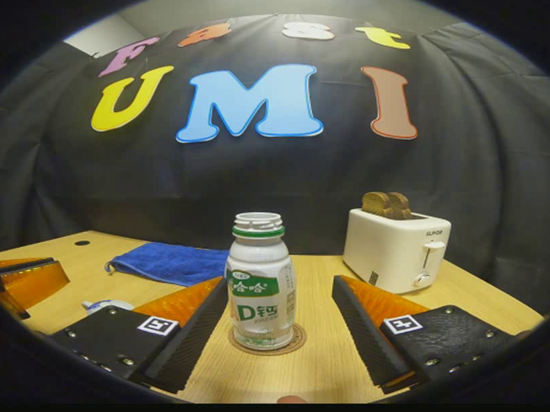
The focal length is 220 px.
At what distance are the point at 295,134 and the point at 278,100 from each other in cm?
10.5

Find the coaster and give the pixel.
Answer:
(297,342)

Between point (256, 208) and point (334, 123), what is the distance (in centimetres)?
29.2

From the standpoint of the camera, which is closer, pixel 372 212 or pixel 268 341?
pixel 268 341

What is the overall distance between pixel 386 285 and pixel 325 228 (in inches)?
9.62

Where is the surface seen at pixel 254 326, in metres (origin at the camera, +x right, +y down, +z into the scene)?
(-0.017, 0.127, 0.178)

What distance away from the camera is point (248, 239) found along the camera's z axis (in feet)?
0.565

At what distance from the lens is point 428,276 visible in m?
0.279

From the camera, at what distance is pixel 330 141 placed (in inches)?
18.87

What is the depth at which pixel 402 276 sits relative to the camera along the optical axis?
28.1 cm

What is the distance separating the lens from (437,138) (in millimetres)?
456

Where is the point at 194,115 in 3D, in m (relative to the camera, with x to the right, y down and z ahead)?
(-0.201, -0.266, 0.499)

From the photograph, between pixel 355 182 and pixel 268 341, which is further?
pixel 355 182

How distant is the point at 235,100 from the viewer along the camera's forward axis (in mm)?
481

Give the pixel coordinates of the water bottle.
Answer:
[260,281]

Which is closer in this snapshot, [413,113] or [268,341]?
[268,341]

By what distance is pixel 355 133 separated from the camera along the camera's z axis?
469mm

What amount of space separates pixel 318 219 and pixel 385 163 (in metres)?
0.225

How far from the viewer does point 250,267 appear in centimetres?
16.8
